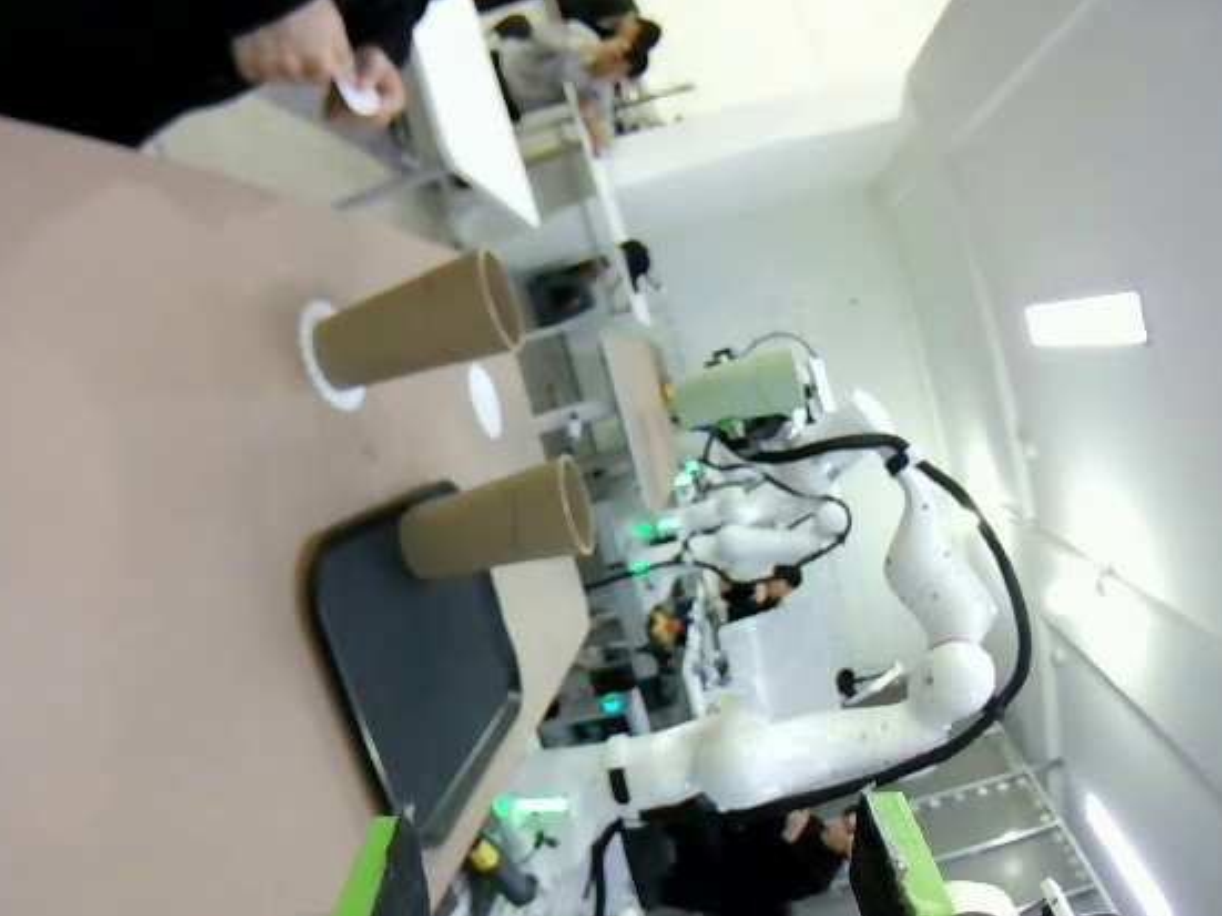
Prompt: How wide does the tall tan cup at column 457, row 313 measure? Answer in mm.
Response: 71 millimetres.

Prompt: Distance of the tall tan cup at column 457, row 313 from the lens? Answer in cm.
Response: 59.0 centimetres.

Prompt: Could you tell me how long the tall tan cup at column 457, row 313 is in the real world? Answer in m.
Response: 0.176 metres.

